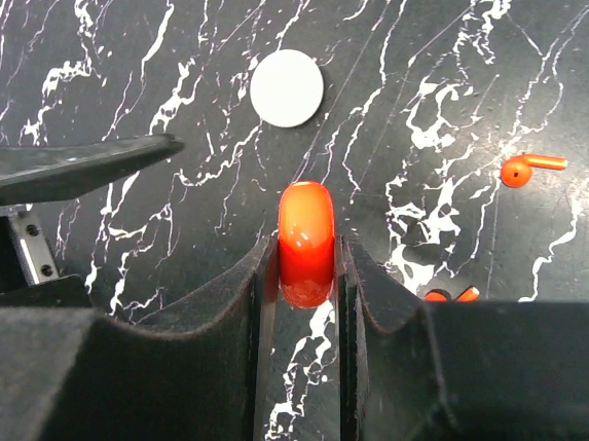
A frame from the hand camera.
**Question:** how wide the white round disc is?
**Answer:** Just about 49 millimeters.

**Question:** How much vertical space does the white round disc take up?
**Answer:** It stands 17 millimeters high.

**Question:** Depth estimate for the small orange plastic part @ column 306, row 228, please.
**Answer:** Around 140 millimeters.

